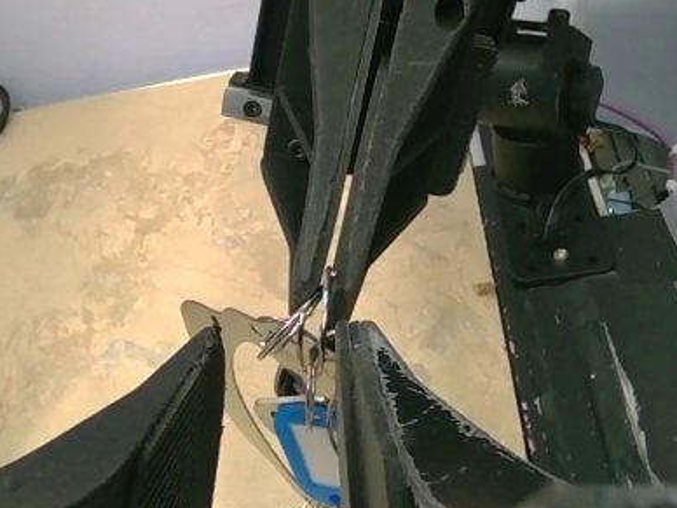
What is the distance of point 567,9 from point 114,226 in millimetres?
412

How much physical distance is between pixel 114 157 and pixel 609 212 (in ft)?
1.495

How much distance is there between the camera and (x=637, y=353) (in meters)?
0.466

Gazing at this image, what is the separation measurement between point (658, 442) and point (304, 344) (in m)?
0.332

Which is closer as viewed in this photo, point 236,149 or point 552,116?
point 552,116

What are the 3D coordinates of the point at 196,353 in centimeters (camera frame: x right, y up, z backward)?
(-2.5, -1.7, -13.4)

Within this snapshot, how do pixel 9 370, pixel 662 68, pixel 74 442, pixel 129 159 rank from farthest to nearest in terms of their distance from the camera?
pixel 129 159
pixel 662 68
pixel 9 370
pixel 74 442

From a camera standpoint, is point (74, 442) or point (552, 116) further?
point (552, 116)

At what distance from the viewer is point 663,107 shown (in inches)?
23.80

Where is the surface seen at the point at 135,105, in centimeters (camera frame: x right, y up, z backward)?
(-21.4, 15.6, -77.6)

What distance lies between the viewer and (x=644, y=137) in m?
0.581

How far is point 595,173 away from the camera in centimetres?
56.1

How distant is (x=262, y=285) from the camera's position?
0.574 meters

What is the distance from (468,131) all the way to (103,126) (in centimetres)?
61.3

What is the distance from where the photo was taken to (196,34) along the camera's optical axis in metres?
0.808

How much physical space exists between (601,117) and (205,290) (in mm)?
349

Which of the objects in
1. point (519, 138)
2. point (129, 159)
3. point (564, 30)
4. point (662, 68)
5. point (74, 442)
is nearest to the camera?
point (74, 442)

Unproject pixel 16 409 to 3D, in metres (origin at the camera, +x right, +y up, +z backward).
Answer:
(-0.233, -0.111, -0.542)

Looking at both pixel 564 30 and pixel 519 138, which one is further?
pixel 519 138

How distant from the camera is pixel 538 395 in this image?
0.467 m

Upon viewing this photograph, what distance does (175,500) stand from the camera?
0.093 metres

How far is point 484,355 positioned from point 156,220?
30.9cm

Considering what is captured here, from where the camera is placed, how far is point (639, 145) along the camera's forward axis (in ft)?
1.891
